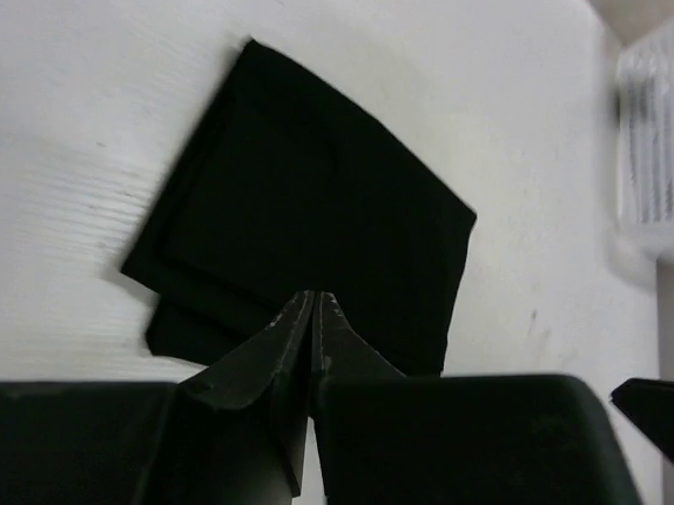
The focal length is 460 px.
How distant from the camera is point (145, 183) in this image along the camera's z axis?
0.216 metres

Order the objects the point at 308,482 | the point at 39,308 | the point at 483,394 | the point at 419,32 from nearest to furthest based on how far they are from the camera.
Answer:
1. the point at 483,394
2. the point at 308,482
3. the point at 39,308
4. the point at 419,32

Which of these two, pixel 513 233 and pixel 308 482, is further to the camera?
pixel 513 233

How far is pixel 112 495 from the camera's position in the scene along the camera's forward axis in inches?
1.16

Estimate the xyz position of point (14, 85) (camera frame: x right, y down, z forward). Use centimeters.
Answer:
(-13.3, -6.9, 18.4)

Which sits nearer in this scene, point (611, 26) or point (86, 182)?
point (86, 182)

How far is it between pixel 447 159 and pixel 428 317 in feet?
0.430

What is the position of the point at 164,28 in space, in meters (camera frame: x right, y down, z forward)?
(-0.087, -0.113, 0.227)

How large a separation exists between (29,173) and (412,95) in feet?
0.862

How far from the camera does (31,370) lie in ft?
0.593

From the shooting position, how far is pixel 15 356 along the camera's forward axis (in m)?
0.178

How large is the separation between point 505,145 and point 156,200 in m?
0.338

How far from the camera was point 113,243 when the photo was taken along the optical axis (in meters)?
0.204

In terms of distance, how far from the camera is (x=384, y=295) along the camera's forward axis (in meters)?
0.310

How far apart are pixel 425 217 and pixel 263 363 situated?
27.3 cm

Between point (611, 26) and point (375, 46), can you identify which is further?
point (611, 26)

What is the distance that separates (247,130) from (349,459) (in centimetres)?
23.2

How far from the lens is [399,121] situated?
13.32 inches

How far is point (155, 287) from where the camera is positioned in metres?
0.206

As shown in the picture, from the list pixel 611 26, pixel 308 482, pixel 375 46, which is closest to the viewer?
pixel 308 482

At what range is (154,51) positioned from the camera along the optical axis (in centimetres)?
22.3

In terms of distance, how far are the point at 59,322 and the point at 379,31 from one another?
0.281m

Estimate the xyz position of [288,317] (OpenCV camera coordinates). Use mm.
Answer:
(-12, 17, 117)
